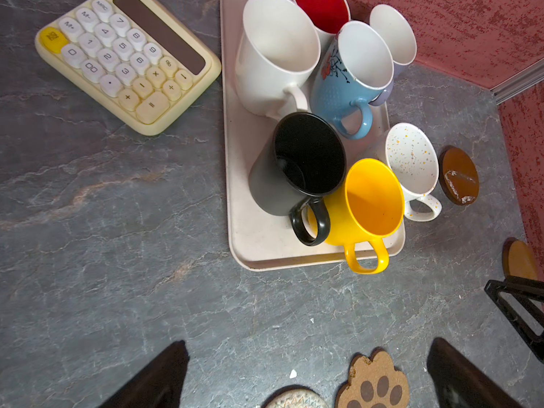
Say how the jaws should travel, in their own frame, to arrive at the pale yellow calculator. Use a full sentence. To touch the pale yellow calculator, the robot must shift its gripper 19.0 centimeters left, 11.8 centimeters up and 23.9 centimeters forward.
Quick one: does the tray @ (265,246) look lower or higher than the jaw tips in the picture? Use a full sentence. The tray @ (265,246) is higher in the picture.
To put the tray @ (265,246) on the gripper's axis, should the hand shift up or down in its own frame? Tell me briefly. It's down.
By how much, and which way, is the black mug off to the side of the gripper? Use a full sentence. Taken left-right from the claw, the black mug is located 0.7 centimeters left.
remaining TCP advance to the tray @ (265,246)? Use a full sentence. The remaining forward travel before the fingers are even with the tray is 19.2 centimeters.
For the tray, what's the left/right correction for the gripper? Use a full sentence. The arm's lateral step to align the jaws with the tray is 4.9 centimeters left.
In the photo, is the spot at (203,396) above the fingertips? No.
